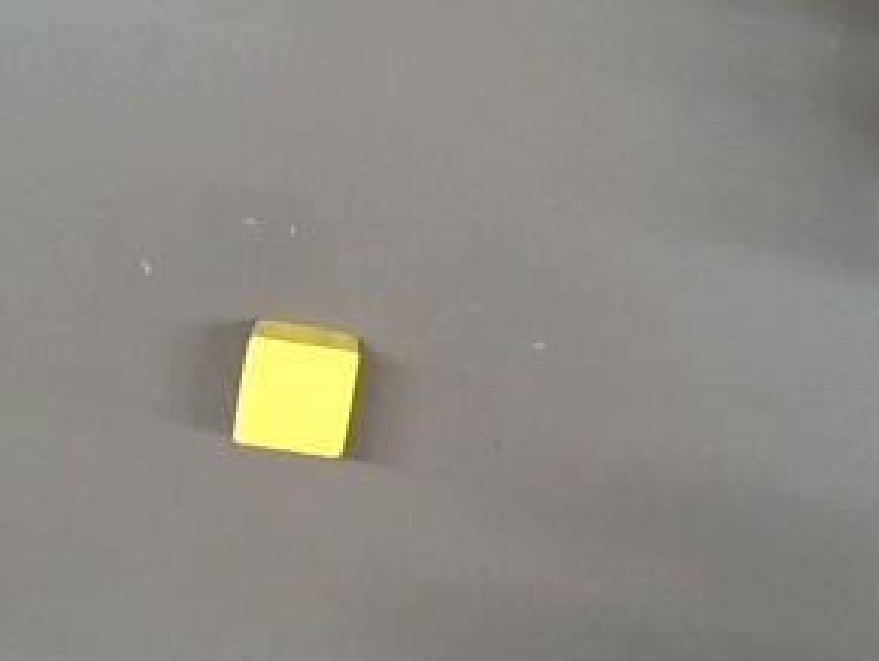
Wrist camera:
(1) Please work out how wide the yellow block is. A rough figure will do.
Solution: 5cm
(2) What depth does the camera see the yellow block at? A rough figure will do.
Solution: 52cm
